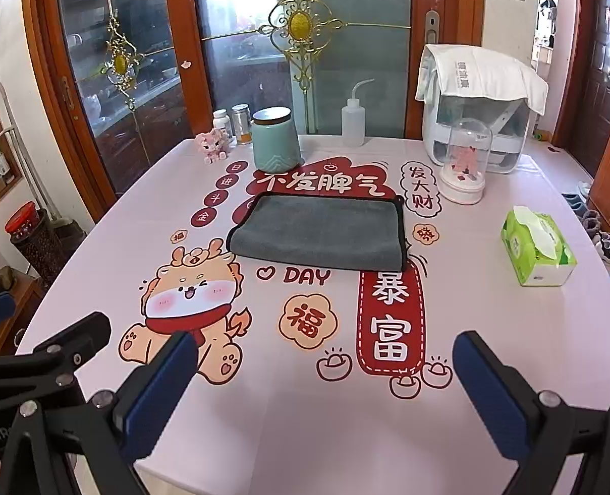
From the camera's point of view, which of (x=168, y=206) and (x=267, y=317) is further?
(x=168, y=206)

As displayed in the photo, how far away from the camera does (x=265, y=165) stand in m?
0.703

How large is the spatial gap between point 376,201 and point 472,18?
0.563 m

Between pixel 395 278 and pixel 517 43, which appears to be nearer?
pixel 395 278

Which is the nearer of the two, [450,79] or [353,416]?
[353,416]

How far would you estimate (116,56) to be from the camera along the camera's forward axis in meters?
0.814

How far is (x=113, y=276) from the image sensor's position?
1.696ft

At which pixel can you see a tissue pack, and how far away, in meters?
[536, 248], 0.386 meters

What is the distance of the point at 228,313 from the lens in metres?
0.444

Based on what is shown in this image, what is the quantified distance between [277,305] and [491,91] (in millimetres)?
601

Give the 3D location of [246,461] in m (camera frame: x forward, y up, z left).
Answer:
(0.288, -0.245, 0.071)

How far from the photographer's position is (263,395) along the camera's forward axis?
349 mm

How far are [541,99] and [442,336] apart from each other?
1.891 ft

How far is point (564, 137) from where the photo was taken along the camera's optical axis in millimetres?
2236

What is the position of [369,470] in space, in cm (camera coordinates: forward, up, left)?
(27.0, -24.6, -6.6)

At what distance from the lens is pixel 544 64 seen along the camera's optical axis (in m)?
2.062

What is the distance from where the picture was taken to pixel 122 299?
47.6 centimetres

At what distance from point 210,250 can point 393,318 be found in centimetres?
33.9
